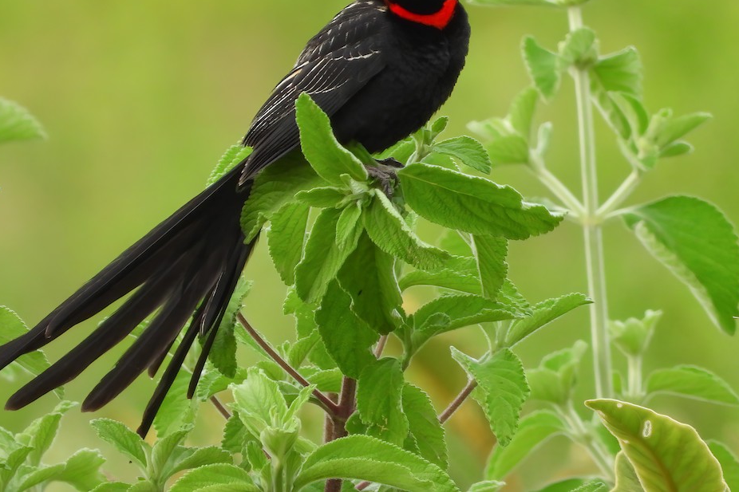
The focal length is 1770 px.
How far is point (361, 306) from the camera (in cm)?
55.7
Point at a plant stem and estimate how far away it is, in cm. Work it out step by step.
Position in the image: (592, 224)
Edges: (574, 5), (603, 396)
Size in pixels = √((603 − 574)² + (396 − 5)²) = 392 px
True size ≈ 16.2 cm
Depth = focal length × true size / size in pixels = 1770 × 16.2 / 392 = 73.1 cm
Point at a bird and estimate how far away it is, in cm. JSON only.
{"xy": [206, 230], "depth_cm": 67.6}
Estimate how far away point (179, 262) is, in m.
0.66
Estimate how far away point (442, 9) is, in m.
0.80
